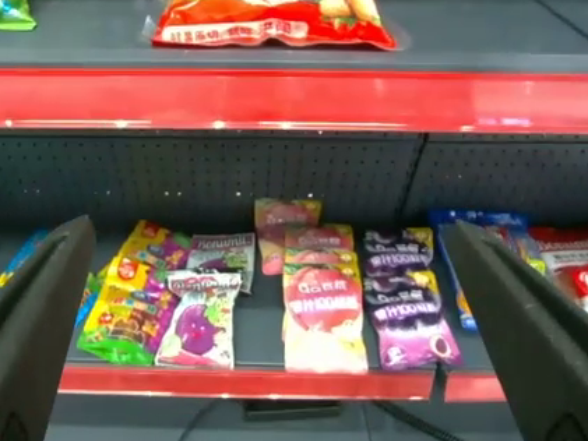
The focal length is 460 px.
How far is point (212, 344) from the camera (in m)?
0.63
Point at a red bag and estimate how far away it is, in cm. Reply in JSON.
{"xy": [207, 21], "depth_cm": 33.7}
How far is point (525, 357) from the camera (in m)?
0.09
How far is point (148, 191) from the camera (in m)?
0.78
